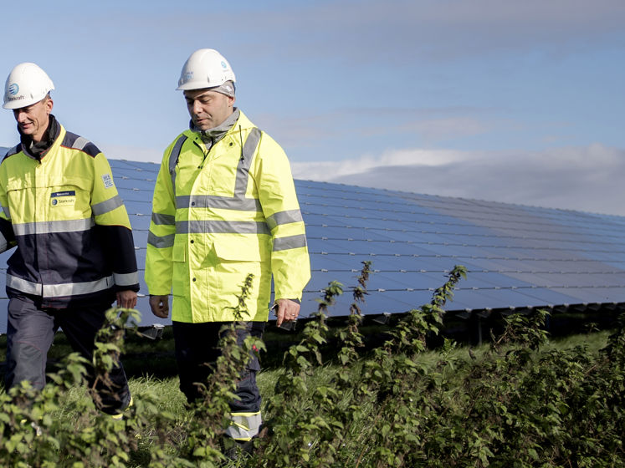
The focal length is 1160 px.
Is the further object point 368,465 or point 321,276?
point 321,276

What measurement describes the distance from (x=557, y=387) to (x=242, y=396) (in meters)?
1.53

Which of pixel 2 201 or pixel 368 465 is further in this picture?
pixel 2 201

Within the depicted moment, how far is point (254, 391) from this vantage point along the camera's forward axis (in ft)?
15.4

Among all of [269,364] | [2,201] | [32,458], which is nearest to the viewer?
[32,458]

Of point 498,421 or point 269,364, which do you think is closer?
point 498,421

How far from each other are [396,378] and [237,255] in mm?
802

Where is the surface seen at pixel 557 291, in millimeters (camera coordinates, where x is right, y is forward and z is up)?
(2946, 15337, -709)

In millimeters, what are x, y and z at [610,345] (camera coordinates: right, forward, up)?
(1433, 6184, -553)

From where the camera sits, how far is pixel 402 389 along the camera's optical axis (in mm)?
4243

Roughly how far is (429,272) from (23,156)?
972 centimetres

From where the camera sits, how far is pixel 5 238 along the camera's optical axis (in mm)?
5139

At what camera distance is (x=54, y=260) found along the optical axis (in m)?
4.83

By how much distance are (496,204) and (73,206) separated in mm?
22312

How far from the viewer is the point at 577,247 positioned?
21.7 meters

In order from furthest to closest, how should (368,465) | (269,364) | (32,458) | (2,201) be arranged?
(269,364)
(2,201)
(368,465)
(32,458)

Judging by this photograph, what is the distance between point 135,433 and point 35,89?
6.51ft

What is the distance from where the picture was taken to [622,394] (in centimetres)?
559

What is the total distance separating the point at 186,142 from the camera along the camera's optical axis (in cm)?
487

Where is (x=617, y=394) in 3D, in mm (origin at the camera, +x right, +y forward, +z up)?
(1319, 5570, -717)

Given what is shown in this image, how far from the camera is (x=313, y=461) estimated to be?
373cm

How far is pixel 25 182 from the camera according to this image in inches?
194

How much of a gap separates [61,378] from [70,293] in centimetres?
203
